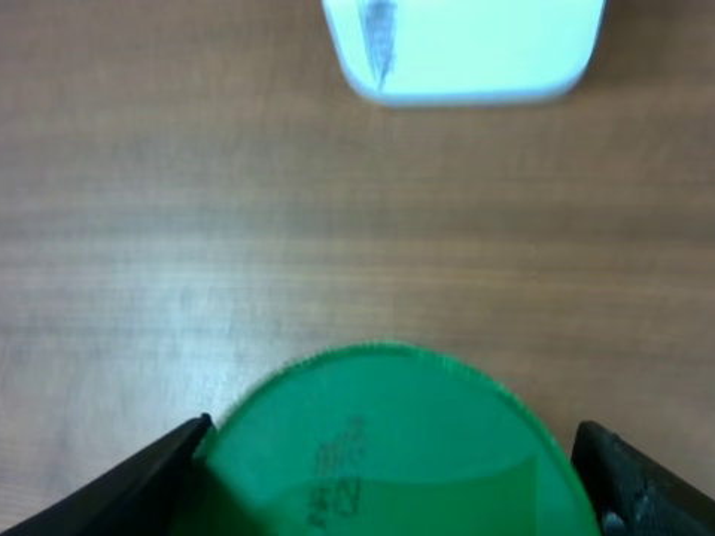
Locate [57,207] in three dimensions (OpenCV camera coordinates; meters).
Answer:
(-0.137, -0.028, 0.231)

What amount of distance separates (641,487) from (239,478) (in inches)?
2.33

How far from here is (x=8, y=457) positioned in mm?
193

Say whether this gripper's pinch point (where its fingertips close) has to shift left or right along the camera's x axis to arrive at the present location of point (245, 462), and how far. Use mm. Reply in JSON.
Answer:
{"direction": "left", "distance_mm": 24}

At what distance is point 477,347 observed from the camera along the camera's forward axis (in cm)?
16.1

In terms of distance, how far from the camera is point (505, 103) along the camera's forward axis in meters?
0.189

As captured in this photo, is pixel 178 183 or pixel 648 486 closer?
pixel 648 486

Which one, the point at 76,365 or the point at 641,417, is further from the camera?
the point at 76,365

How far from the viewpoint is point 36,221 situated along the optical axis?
23.1cm

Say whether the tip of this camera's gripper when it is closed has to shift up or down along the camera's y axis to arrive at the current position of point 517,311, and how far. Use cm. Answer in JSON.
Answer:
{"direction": "up", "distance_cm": 1.9}

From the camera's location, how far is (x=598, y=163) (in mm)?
172

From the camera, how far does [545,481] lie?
2.63 inches

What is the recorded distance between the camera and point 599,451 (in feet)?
0.261

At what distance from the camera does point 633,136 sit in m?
0.171

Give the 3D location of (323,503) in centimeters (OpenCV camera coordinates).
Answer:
(-0.5, 3.4, 7.0)

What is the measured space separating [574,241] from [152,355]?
0.163 meters

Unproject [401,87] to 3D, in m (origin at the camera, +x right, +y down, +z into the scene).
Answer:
(0.017, -0.070, 0.185)

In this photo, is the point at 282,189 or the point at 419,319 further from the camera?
the point at 282,189

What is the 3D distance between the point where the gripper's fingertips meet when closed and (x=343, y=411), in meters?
0.025

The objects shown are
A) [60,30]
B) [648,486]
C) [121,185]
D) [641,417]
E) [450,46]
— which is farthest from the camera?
[60,30]

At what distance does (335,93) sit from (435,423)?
0.571 ft

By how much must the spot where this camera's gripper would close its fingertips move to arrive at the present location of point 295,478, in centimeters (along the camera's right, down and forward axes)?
(-1.6, -0.3, -2.2)

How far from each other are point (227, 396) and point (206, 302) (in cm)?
3.8

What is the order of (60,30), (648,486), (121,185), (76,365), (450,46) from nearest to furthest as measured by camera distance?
(648,486) < (450,46) < (76,365) < (121,185) < (60,30)

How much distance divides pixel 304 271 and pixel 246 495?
119 millimetres

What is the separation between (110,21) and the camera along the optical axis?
0.265m

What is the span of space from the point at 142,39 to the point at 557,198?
222 millimetres
